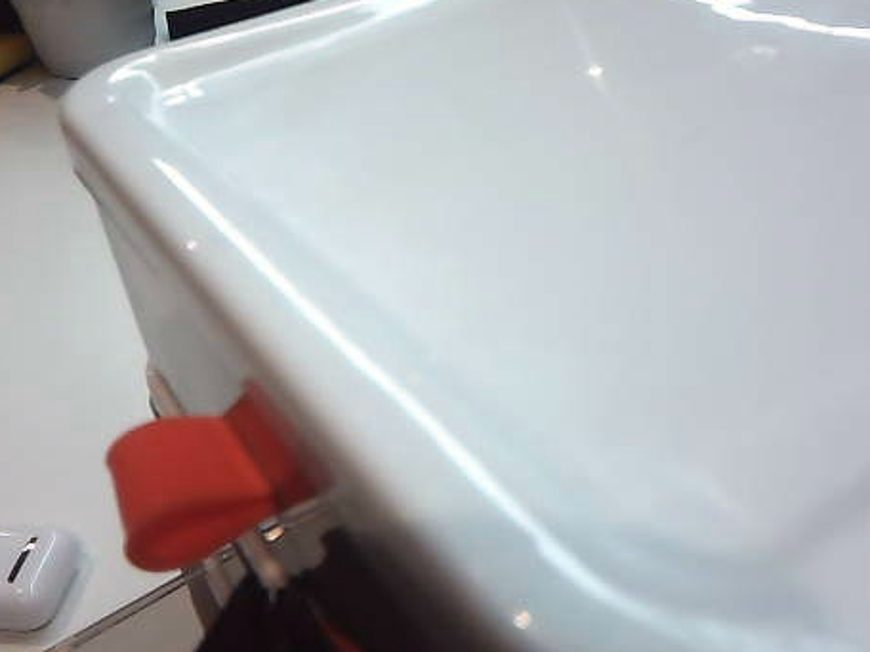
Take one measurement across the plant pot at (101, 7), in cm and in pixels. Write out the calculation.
Real span ≈ 13.3 cm
Edge pixels: (19, 14), (152, 4)
Span in pixels = √((152 - 19)² + (14 - 4)²) = 133 px
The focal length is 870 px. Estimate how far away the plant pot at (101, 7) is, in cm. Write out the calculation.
Depth = focal length · real span / span in pixels = 870 · 13.3 / 133 = 87.0 cm
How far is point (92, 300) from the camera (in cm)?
55.1
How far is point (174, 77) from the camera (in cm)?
13.2
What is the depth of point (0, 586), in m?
0.348
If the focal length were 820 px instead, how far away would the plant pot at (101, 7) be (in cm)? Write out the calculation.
Depth = focal length · real span / span in pixels = 820 · 13.3 / 133 = 82.0 cm
